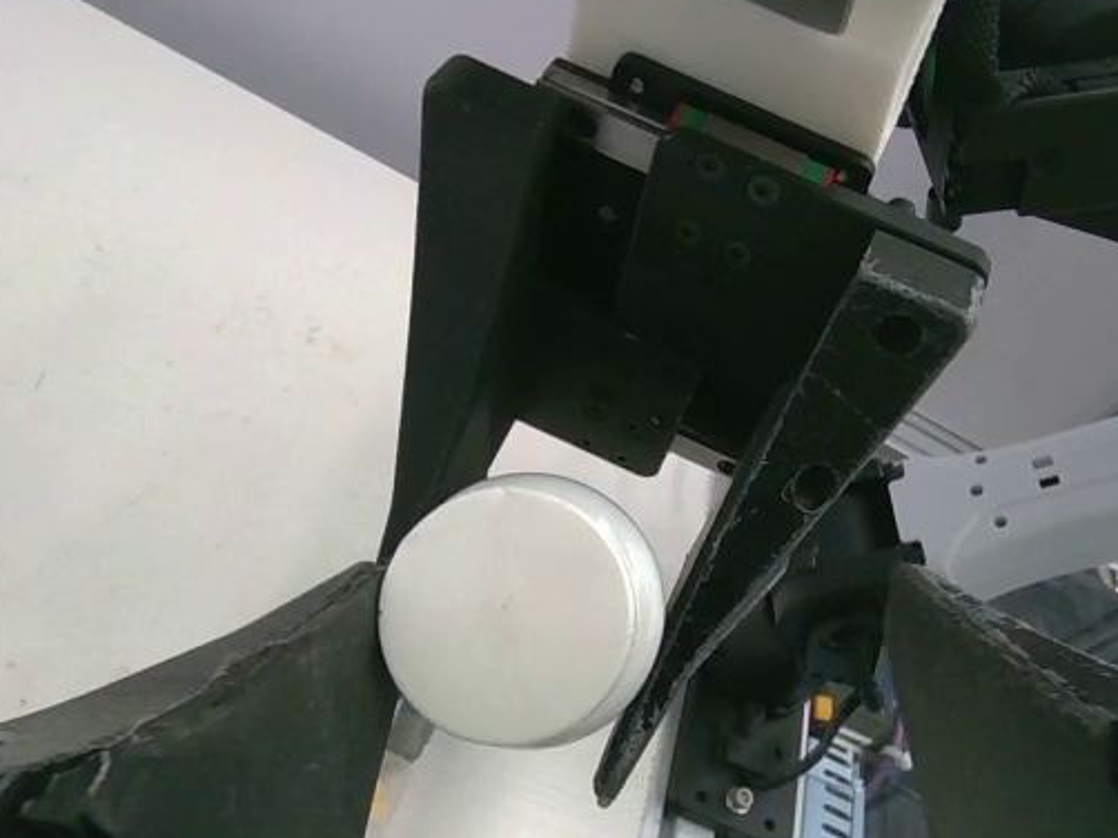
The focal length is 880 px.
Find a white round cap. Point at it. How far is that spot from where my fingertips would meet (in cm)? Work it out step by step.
Where the fingertips would meet: pixel (645, 582), depth ≈ 14.9 cm
White round cap: pixel (522, 596), depth ≈ 13.2 cm
Forward = object depth − fingertip depth = 13.2 − 14.9 = -1.7 cm
Right of the fingertips ≈ -1.9 cm
Down from the fingertips ≈ 0.0 cm
Distance = √(forward² + right² + down²) = √((-1.7)² + (-1.9)² + 0.0²) = 2.5 cm
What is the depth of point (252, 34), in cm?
60.1
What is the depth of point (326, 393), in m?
0.48
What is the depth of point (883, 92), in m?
0.14
